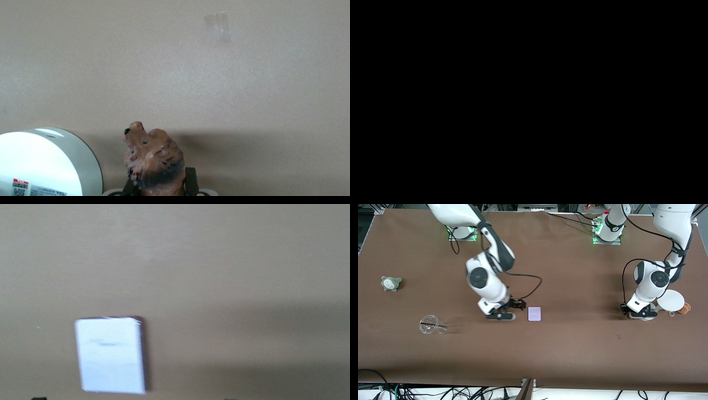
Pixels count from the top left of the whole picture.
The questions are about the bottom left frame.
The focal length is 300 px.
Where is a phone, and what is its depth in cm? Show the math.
Position in the image: (110, 355)
Endpoints: (109, 317), (114, 392)
Span in pixels = √((114 − 109)² + (392 − 317)²) = 75 px
Actual span ≈ 8.3 cm
Distance = focal length × actual span ÷ span in pixels = 300 × 8.3 ÷ 75 = 33.2 cm
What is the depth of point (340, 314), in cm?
28.7
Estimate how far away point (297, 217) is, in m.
0.286
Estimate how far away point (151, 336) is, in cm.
33.1
